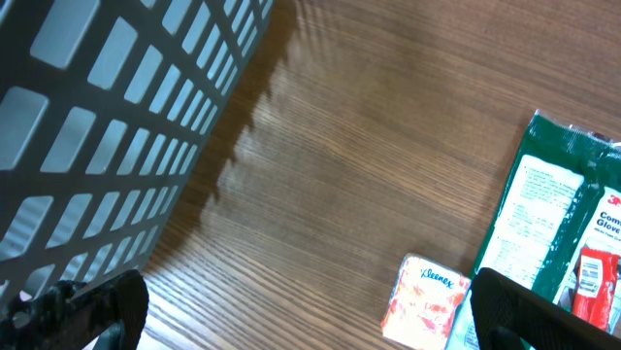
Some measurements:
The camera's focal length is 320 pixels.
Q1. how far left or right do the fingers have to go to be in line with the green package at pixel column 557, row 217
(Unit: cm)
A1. 21.9 cm right

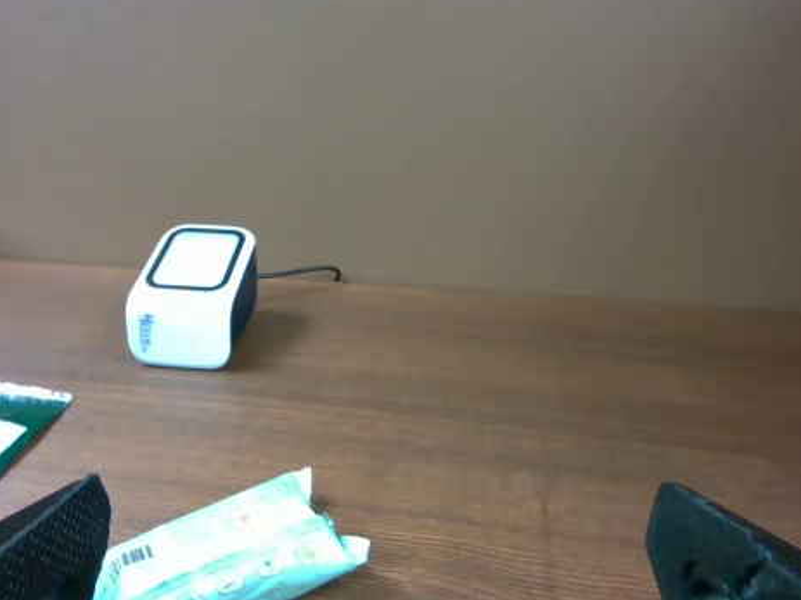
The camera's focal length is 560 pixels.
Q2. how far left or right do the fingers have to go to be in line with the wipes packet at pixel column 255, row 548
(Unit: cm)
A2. 6.0 cm left

